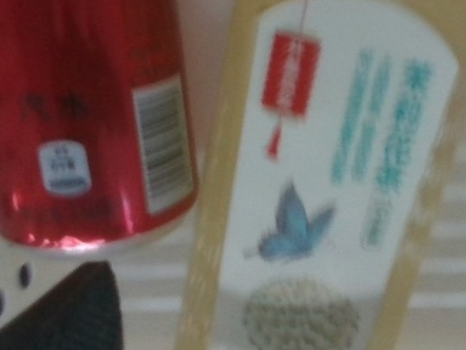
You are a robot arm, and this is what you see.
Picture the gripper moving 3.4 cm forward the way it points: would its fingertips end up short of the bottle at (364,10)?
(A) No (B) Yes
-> B
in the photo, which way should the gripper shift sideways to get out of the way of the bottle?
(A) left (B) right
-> A
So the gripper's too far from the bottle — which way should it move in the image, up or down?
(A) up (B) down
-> A
